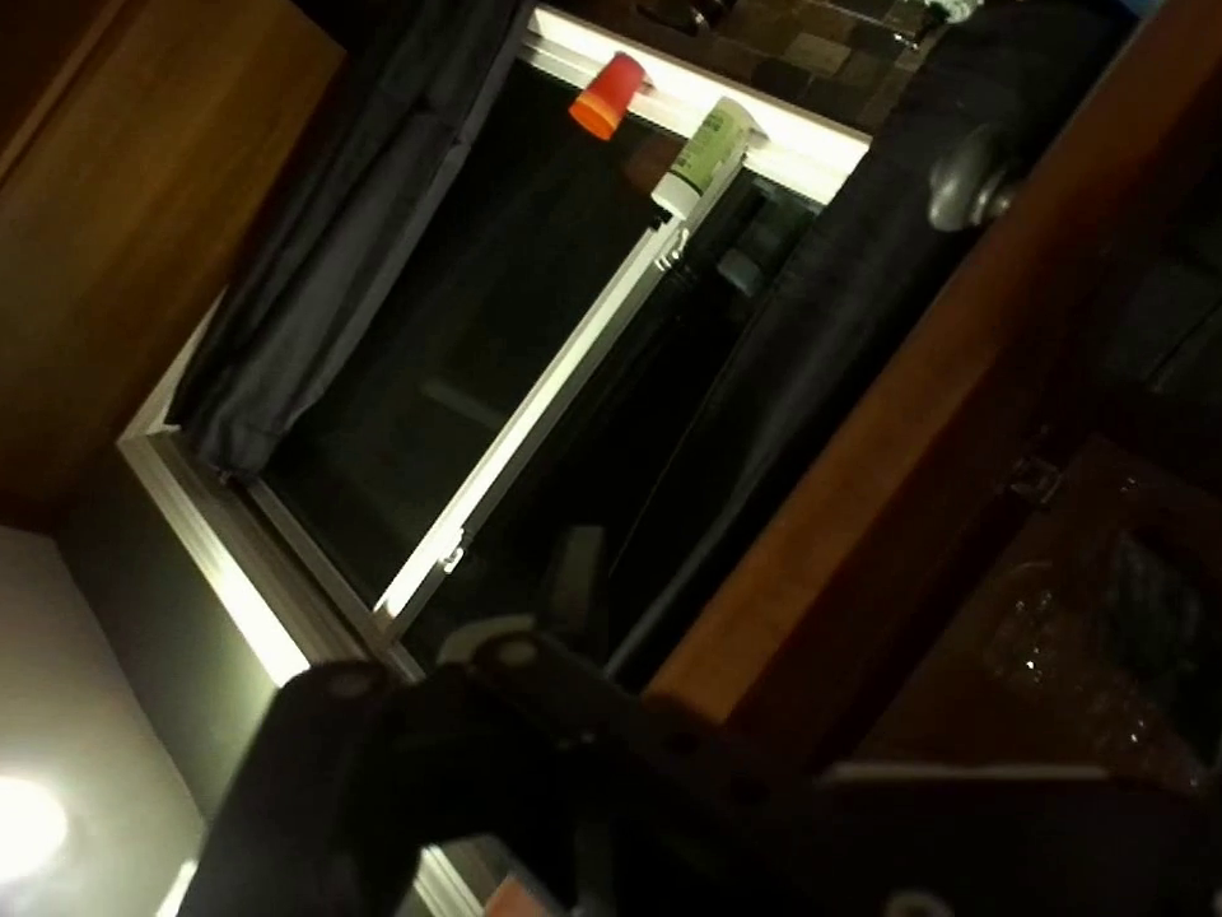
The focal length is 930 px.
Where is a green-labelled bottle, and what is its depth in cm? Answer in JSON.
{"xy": [703, 157], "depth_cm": 135.3}
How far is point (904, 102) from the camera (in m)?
1.128
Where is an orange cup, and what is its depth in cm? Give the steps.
Location: (606, 94)
Opposite edges: (583, 130), (637, 62)
Size in the image = √((637 − 583)² + (130 − 62)²) = 87 px
Real size ≈ 13.5 cm
Depth = focal length × real size ÷ size in the image = 930 × 13.5 ÷ 87 = 144.3 cm
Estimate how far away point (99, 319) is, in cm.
173.0
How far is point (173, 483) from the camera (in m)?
1.672
